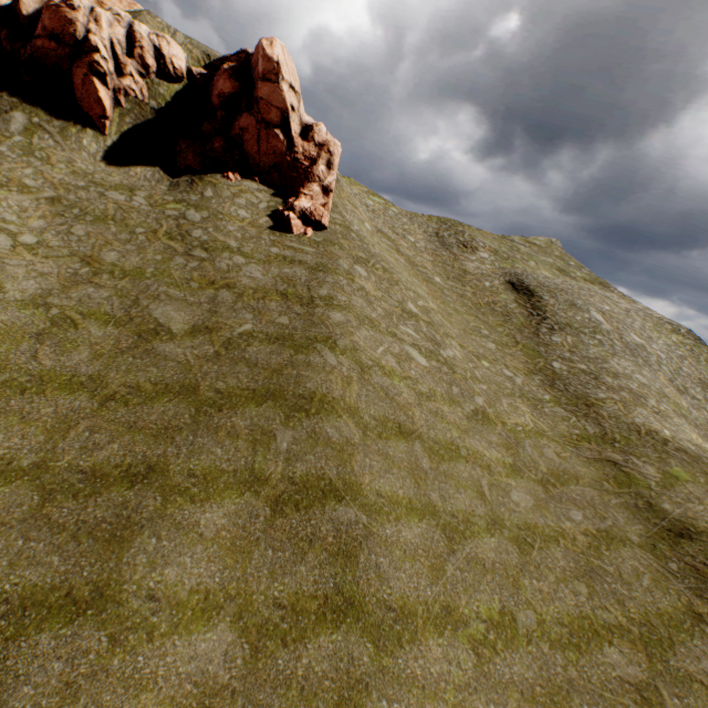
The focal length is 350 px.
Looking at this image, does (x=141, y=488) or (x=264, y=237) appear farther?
(x=264, y=237)

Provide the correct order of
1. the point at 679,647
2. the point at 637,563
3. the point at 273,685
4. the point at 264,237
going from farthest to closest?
the point at 264,237, the point at 637,563, the point at 679,647, the point at 273,685

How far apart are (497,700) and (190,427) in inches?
450

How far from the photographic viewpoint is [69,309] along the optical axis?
14.0 m

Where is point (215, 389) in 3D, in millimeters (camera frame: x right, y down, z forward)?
(-5074, 1314, 12938)

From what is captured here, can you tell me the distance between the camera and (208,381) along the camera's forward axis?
13.2m

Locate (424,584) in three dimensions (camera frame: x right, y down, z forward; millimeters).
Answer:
(2091, 6867, 10539)

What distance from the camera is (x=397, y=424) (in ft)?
48.2

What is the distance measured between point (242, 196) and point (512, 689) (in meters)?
26.2

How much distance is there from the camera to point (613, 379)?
2542 centimetres

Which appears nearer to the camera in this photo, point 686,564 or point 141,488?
point 141,488

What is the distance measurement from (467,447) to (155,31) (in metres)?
31.9

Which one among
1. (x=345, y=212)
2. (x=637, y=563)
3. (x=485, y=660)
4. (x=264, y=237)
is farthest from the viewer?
(x=345, y=212)

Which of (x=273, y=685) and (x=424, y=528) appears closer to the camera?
(x=273, y=685)

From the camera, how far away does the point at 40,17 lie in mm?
20656

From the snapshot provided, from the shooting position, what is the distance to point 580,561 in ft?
43.7

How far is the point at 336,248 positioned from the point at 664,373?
3106 cm

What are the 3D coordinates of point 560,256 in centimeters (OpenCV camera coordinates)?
(3506, -1664, 6016)

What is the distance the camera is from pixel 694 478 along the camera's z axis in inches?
704

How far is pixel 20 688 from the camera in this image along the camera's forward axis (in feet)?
22.6

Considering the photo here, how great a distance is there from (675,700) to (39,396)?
69.6 feet

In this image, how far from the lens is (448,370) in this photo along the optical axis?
1989cm

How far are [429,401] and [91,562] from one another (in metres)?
13.3
